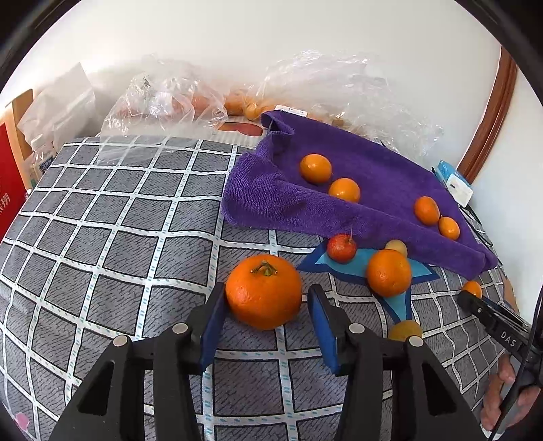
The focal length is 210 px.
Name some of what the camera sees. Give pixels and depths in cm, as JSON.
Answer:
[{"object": "stemmed mandarin", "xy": [264, 292], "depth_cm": 9.7}]

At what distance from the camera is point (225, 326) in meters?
0.107

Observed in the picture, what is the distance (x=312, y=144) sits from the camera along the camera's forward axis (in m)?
0.284

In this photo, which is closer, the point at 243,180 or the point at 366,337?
the point at 366,337

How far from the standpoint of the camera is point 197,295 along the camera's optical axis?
114 millimetres

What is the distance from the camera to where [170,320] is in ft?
0.332

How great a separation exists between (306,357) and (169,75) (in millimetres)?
387

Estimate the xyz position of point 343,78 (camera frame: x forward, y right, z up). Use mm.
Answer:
(310, 150, 313)

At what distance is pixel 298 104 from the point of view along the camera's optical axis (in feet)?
1.075

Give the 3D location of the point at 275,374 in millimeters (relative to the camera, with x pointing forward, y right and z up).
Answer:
(95, 4, -75)

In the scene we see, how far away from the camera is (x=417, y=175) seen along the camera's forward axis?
30.7cm

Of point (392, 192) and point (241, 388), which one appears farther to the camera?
point (392, 192)

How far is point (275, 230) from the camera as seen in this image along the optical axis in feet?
0.545

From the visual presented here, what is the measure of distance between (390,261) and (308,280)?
2.53 inches

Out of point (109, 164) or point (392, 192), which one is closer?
point (109, 164)

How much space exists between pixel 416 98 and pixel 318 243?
0.517 m

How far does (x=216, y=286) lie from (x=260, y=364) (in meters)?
0.050

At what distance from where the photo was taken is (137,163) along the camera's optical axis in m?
0.181
